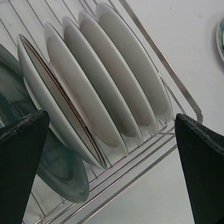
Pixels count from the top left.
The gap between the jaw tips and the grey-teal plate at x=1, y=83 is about 17.0 centimetres.
